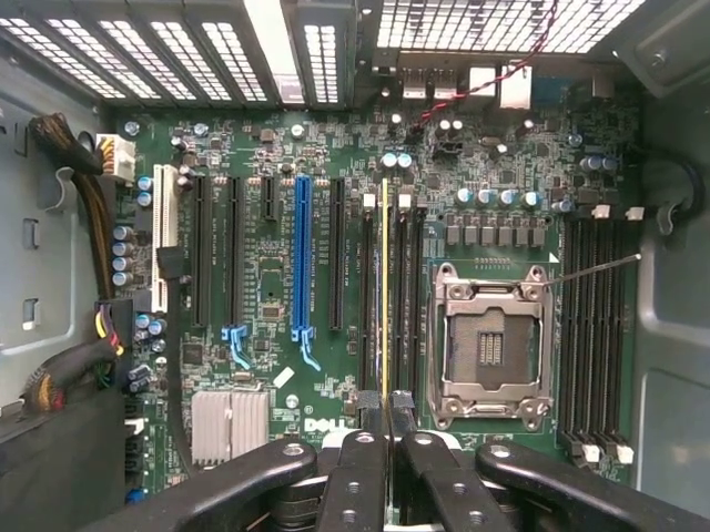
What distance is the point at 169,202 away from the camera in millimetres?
257

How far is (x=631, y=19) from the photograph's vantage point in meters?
0.201

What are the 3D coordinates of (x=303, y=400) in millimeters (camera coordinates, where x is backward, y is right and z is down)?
(-274, -32, 81)

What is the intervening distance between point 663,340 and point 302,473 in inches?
9.98

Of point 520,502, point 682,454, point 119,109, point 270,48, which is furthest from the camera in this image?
point 119,109

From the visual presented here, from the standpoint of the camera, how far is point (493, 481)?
0.095 metres

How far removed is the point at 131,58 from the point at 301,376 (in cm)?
19.4

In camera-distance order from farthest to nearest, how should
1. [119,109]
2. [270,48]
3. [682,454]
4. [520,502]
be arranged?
[119,109]
[682,454]
[270,48]
[520,502]

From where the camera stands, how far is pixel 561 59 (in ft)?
0.786

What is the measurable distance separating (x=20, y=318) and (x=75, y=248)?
53 mm

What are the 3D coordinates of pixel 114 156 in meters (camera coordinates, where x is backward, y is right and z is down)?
(-0.246, -0.136, -0.065)

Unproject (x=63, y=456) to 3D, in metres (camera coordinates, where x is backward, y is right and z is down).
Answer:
(-0.195, -0.131, 0.083)

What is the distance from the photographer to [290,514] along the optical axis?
92mm

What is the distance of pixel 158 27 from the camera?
0.578ft

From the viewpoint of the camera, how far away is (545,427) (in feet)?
0.907

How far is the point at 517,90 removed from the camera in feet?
0.796

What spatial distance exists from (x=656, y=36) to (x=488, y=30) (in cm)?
7.5

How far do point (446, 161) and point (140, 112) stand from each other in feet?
0.633

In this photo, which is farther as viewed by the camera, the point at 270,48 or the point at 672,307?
the point at 672,307

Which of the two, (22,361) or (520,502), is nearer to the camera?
(520,502)

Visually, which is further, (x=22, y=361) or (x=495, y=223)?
(x=495, y=223)

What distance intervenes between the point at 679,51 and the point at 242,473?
245 millimetres

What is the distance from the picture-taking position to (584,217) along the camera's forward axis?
10.08 inches
